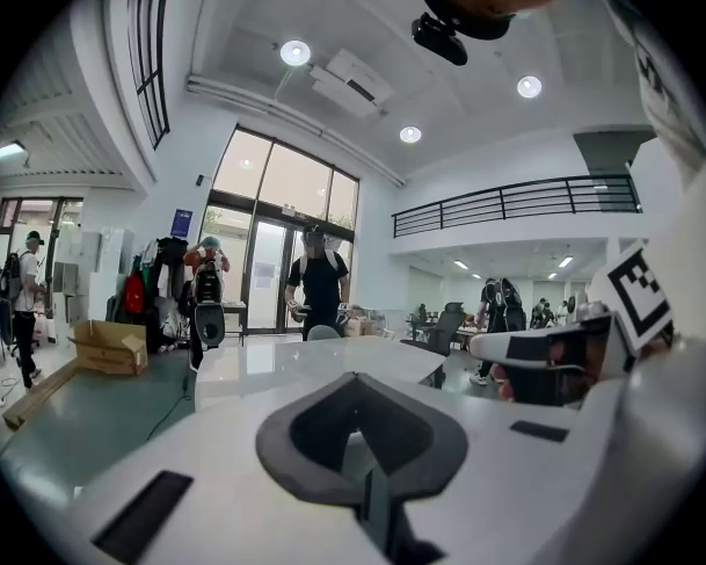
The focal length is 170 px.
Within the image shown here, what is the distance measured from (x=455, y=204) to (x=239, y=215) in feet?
16.684

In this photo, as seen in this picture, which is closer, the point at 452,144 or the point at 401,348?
the point at 401,348

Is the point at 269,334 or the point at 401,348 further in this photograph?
the point at 269,334

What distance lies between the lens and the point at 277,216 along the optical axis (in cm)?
352.1

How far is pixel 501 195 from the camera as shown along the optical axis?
3130 mm

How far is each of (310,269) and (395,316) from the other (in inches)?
76.57

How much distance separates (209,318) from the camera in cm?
153.4

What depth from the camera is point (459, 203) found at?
12.855 ft

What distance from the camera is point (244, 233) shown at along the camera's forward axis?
3.149 metres

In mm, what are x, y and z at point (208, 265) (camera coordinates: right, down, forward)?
(-1506, -192, 1515)

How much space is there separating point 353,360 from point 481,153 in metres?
5.903

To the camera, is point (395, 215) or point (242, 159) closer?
point (242, 159)

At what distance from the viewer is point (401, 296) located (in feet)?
19.257

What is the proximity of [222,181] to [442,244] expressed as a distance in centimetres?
518.9

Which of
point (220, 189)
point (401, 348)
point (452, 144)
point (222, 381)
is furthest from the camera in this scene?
point (452, 144)

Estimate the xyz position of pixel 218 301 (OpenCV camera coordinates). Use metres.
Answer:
(-1.441, 0.191, 1.599)

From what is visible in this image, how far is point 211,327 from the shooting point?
5.226 feet

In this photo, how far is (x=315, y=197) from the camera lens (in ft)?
13.681

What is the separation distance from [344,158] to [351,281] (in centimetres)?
347.3

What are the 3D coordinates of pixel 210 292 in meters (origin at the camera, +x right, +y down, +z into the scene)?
(-1.506, 0.101, 1.547)

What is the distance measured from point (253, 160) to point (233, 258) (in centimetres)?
223.0

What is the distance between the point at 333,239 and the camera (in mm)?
4605

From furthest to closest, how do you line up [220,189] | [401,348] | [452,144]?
1. [452,144]
2. [220,189]
3. [401,348]
